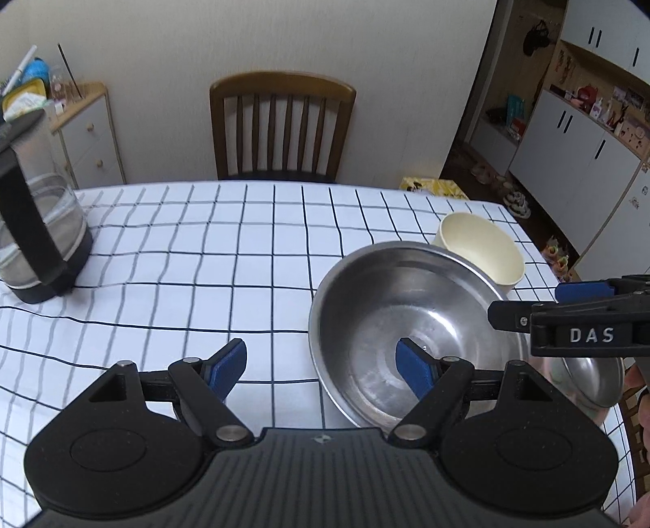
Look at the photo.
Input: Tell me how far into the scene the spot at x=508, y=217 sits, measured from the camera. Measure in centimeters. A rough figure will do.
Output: 46 centimetres
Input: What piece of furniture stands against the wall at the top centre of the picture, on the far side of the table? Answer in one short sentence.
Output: It is a wooden chair with a slatted back.
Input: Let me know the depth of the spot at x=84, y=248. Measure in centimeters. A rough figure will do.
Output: 27 centimetres
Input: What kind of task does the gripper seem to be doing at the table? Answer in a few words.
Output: Handling bowls on a table
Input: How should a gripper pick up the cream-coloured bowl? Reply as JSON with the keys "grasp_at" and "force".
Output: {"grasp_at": "rim", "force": "gentle"}
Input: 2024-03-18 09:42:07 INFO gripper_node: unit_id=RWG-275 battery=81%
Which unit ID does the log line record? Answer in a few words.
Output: RWG-275
